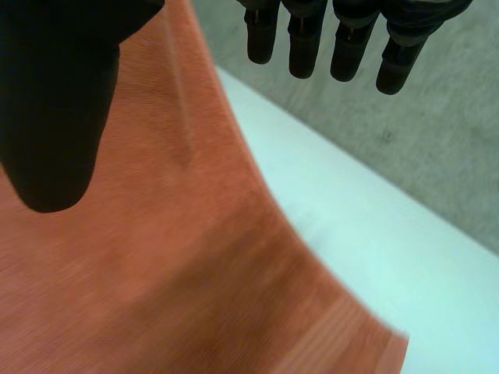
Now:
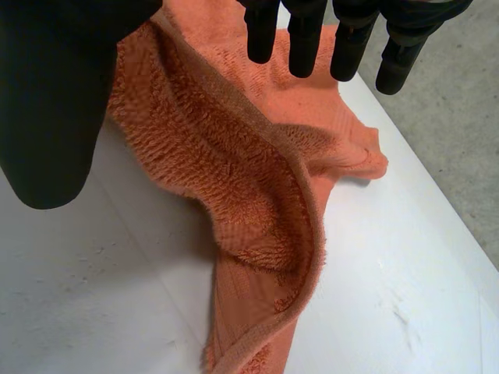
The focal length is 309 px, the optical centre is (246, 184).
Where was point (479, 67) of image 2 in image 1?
[450, 125]
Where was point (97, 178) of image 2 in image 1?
[177, 351]
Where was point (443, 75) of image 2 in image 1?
[423, 137]
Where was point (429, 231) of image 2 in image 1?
[460, 285]
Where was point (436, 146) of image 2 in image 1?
[443, 195]
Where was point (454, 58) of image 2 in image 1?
[426, 123]
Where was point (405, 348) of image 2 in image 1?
out of view
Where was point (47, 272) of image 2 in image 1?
out of view
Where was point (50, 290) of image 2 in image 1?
out of view
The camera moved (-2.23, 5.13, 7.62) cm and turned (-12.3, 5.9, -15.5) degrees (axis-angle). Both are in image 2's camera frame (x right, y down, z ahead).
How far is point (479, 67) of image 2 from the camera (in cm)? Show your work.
In image 1: (450, 125)
Lens distortion: small
Without the rotation = (450, 125) rotated by (12.3, -5.9, 15.5) degrees = (432, 113)
Disparity in x = 432 − 479 = -47 px
Pixels from centre = 432 − 246 = 186 px
Depth = (focal length × move right − pixels from centre × move ahead) ÷ disparity = (309 × (-2.23) − 186 × 7.62) ÷ (-47) = (-689.07 − 1417.32) ÷ (-47) = -2106.39 ÷ (-47) = 44.8 cm
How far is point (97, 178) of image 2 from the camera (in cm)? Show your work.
In image 1: (177, 351)
Lens distortion: small
Without the rotation = (177, 351) rotated by (12.3, -5.9, 15.5) degrees = (118, 251)
Disparity in y = 251 − 178 = 73 px
Pixels from centre = 251 − 184 = 67 px
Depth = (focal length × move down − pixels from centre × move ahead) ÷ disparity = (309 × 5.13 − 67 × 7.62) ÷ 73 = (1585.17 − 510.54) ÷ 73 = 1074.63 ÷ 73 = 14.7 cm
